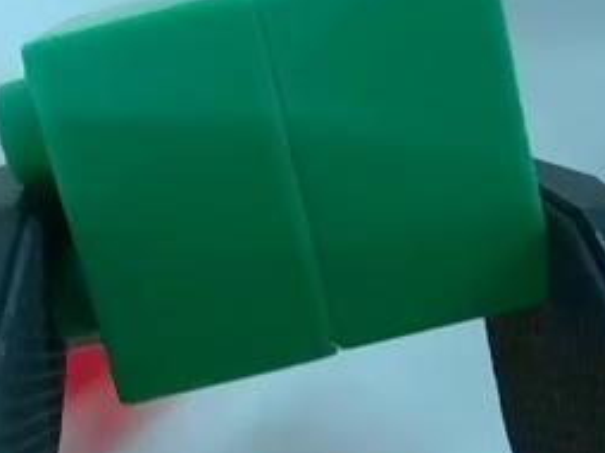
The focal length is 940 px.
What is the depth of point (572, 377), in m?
0.075
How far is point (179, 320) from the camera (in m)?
0.081
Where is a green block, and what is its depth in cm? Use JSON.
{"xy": [275, 160], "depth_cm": 7.9}
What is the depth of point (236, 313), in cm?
8.2
